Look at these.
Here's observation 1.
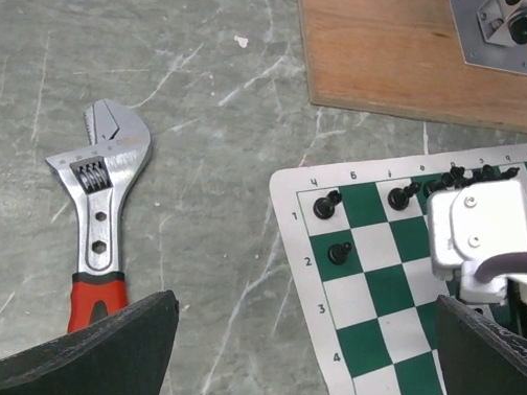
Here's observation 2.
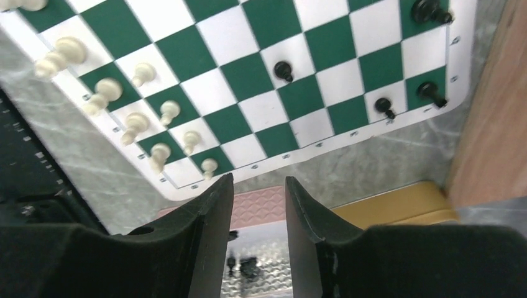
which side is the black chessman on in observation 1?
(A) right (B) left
(A)

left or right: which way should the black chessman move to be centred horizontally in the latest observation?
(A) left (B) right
(A)

